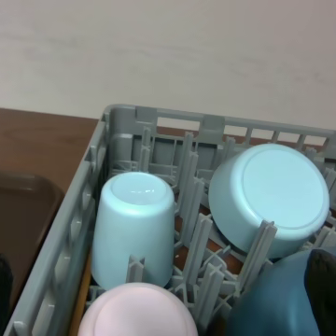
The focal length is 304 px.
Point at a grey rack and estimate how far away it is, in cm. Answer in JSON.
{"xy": [65, 234], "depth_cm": 21.0}
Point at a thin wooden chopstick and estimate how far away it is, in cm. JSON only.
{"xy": [86, 281], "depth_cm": 25.9}
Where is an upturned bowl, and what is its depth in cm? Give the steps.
Pixel: (271, 197)
Opposite edges: (227, 238), (307, 159)
Span in pixels = √((307 − 227)² + (238 − 159)²) = 112 px
Real span ≈ 11.2 cm
Distance = focal length × real span / span in pixels = 304 × 11.2 / 112 = 30.4 cm
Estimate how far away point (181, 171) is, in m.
0.428
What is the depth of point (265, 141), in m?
0.458
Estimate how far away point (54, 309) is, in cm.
19.0
